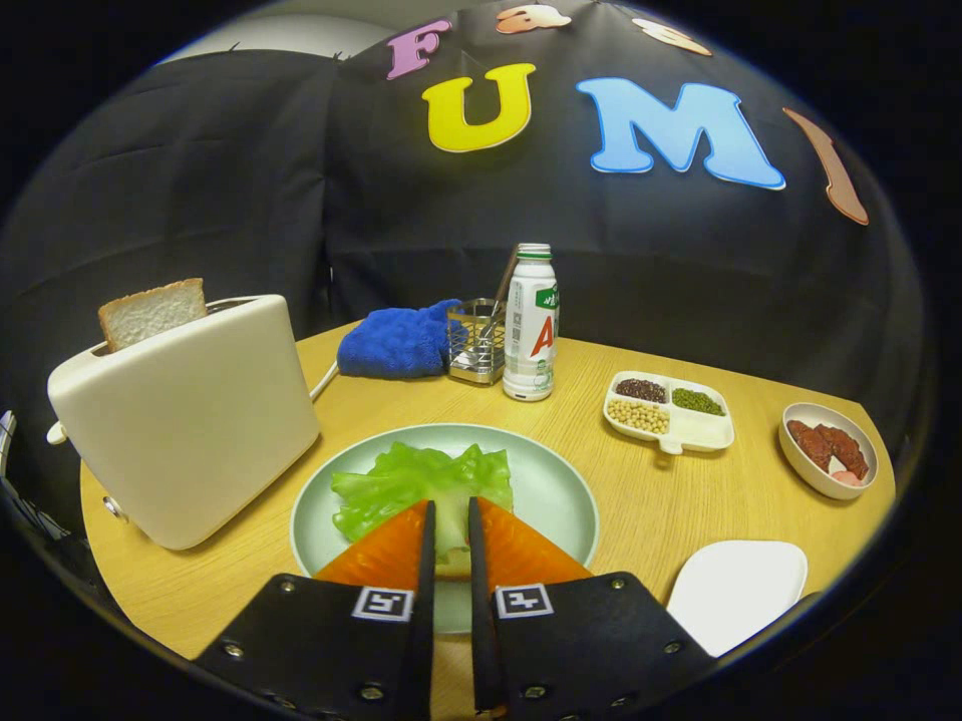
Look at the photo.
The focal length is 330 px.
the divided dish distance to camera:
0.279 m
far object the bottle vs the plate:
the bottle
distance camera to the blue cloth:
0.448 m
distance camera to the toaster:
0.165 m
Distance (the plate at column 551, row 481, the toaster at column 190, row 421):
0.273 m
